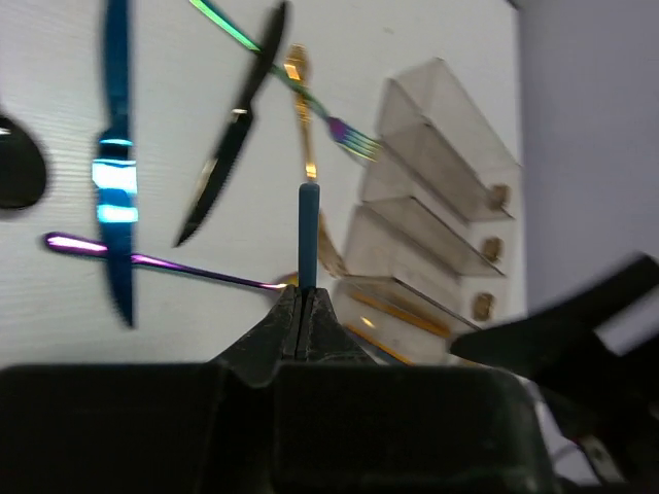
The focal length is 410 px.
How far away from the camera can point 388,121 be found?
41.9cm

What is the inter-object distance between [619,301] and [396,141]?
0.239 m

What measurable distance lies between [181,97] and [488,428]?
0.959 ft

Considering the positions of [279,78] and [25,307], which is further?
[279,78]

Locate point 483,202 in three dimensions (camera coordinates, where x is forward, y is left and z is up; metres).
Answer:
(0.502, -0.201, 0.061)

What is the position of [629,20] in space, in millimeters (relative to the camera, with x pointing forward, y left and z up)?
(653, -501, 376)

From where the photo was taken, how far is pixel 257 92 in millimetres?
318

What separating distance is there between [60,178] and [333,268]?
0.224 metres

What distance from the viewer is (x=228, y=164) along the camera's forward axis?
0.975ft

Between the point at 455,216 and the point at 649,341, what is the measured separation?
327 millimetres

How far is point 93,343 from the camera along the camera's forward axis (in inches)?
9.24

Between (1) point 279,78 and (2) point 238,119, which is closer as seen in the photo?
(2) point 238,119

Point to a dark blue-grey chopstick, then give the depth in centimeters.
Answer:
(308, 232), 13.7 centimeters

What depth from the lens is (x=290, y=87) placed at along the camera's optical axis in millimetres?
342

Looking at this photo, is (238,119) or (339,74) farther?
(339,74)

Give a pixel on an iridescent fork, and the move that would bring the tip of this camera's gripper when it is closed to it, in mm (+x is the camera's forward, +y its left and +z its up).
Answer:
[345,132], offset (241, -28, 131)

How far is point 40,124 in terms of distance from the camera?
218mm

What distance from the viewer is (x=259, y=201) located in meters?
0.320

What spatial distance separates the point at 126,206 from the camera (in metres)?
0.248
